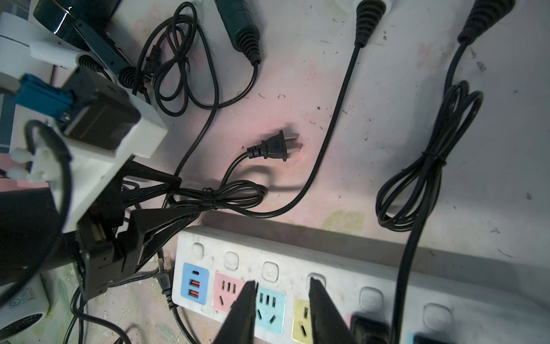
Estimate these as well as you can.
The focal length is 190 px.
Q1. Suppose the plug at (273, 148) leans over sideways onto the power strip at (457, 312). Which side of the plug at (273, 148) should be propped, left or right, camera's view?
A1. right

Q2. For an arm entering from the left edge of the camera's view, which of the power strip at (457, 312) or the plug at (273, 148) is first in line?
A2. the plug

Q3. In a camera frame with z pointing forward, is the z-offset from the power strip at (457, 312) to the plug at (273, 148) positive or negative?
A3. positive

